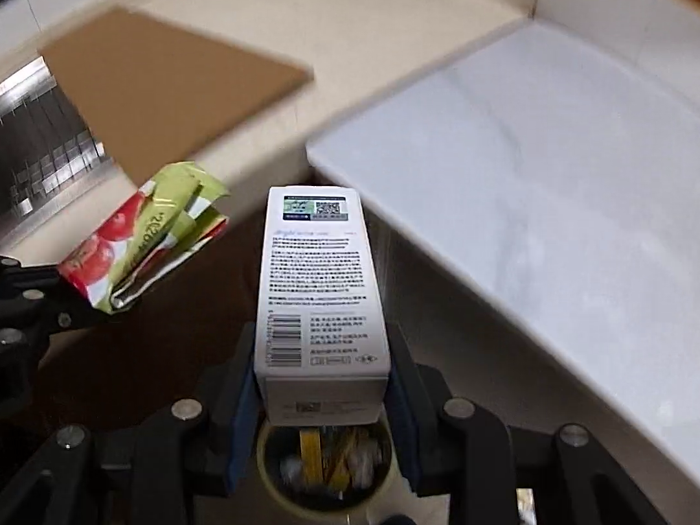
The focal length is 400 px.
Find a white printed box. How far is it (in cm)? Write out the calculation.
Location: (322, 295)
Edge pixels: (257, 306), (382, 306)
Apparent size = 382 − 257 = 125 px
Real size ≈ 3.5 cm
Depth = focal length × real size ÷ apparent size = 400 × 3.5 ÷ 125 = 11.2 cm
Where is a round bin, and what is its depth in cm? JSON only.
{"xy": [326, 470], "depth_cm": 67.9}
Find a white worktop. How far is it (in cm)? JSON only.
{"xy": [610, 225], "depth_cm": 20.8}
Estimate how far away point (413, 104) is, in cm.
29.3
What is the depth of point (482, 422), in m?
0.069
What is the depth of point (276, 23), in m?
0.409
